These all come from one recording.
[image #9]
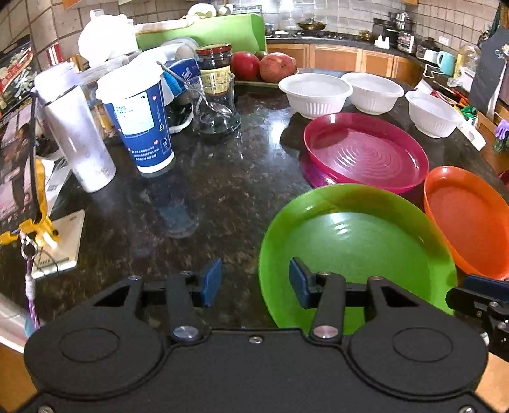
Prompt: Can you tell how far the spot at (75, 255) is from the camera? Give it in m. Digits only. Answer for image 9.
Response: 0.217

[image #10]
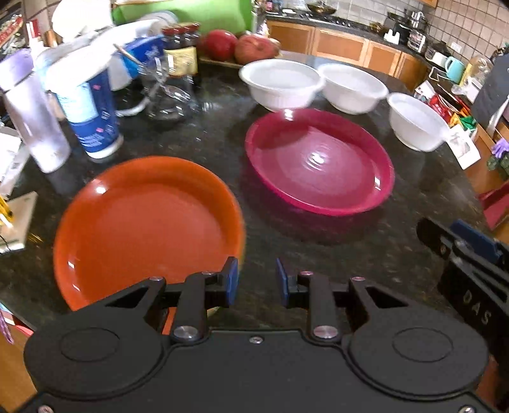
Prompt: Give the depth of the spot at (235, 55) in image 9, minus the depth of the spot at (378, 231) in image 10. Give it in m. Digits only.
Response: 0.237

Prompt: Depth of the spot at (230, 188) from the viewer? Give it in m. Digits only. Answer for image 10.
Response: 0.258

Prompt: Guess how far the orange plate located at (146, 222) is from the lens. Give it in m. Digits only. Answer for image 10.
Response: 0.220

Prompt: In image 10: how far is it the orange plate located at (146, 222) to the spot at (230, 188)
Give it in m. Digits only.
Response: 0.097

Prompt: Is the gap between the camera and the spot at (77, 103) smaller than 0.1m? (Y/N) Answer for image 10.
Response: N

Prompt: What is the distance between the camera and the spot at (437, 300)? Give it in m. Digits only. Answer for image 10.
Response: 0.186

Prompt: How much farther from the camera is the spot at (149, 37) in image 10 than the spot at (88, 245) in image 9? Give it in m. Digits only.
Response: 0.097

